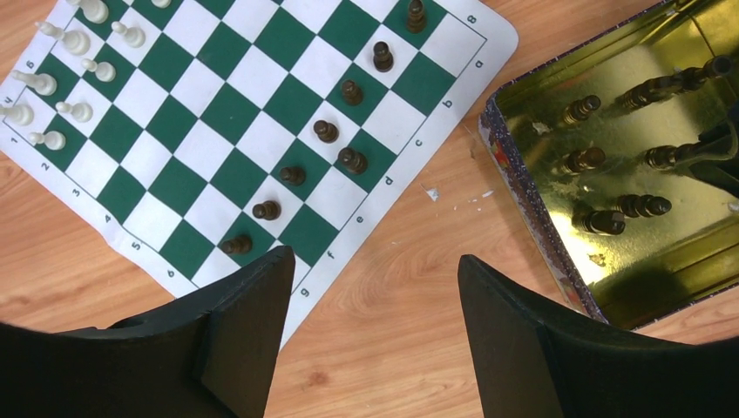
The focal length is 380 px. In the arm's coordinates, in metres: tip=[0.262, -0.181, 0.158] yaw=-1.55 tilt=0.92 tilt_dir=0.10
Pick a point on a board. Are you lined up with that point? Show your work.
Board: pixel (213, 100)
Going straight down, the gripper lands at: (396, 245)
Error right in the picture ~ -0.150 m
Error up in the picture ~ 0.115 m
Picture right, in the arm's axes = (cos(yaw), sin(yaw)) = (cos(-1.55), sin(-1.55)) = (0.021, -1.000)
Picture up, in the arm's axes = (-sin(yaw), cos(yaw)) = (1.000, 0.021)
Move = error right * picture right + error up * picture up = -0.150 * (0.021, -1.000) + 0.115 * (1.000, 0.021) = (0.112, 0.152) m
New position = tip + move = (0.262, -0.181) + (0.112, 0.152) = (0.374, -0.029) m
Distance to move = sqrt(0.112**2 + 0.152**2) = 0.189 m
Lined up (within 0.02 m)? 0.189 >= 0.02, so no
